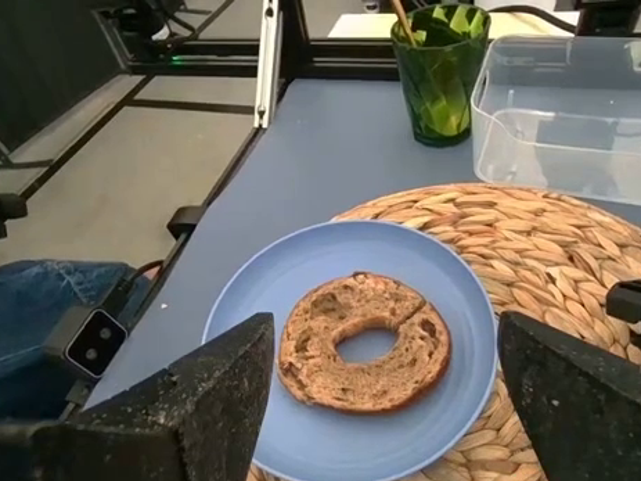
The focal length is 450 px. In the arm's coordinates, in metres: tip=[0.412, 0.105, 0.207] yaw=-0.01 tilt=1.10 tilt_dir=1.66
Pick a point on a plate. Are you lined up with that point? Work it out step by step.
Plate: at (254, 290)
Where the gripper would land if lowered vertically: below the image
Error right in the image ≈ -0.107 m
Error up in the image ≈ 0.148 m
Image right, in the arm's axes = (cos(yaw), sin(yaw)) = (cos(-0.01), sin(-0.01)) = (1.000, -0.010)
Image up, in the arm's axes = (-sin(yaw), cos(yaw)) = (0.010, 1.000)
Move = error right × image right + error up × image up = -0.107 × (1.000, -0.010) + 0.148 × (0.010, 1.000) = (-0.106, 0.149) m
New position = tip + move = (0.412, 0.105) + (-0.106, 0.149) = (0.306, 0.254) m
Distance to move = √((-0.106)² + 0.149²) = 0.183 m
Lined up (within 0.02 m)? 0.183 ≥ 0.02, so no
